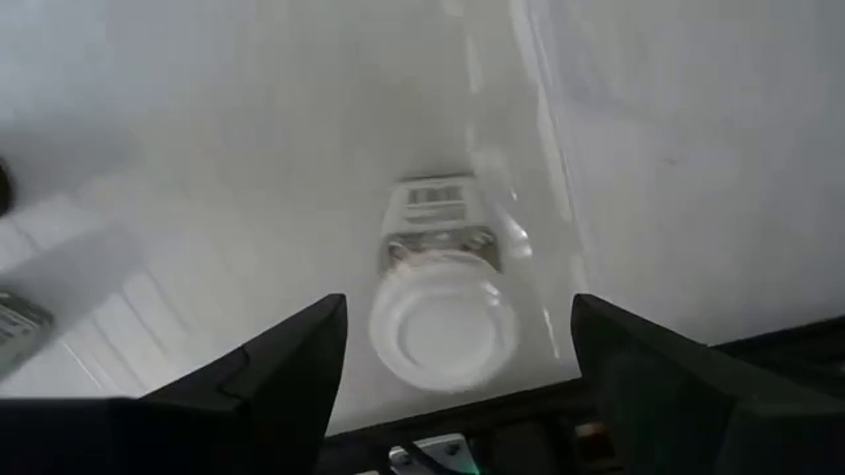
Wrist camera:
Operator: How much distance separates the camera from the white lid? Tell me briefly.
Robot: Approximately 12.9 cm.
Operator: Before I do anything, I need to know how wide the white lid is. Tell me briefly.
Robot: Close to 4.2 cm.
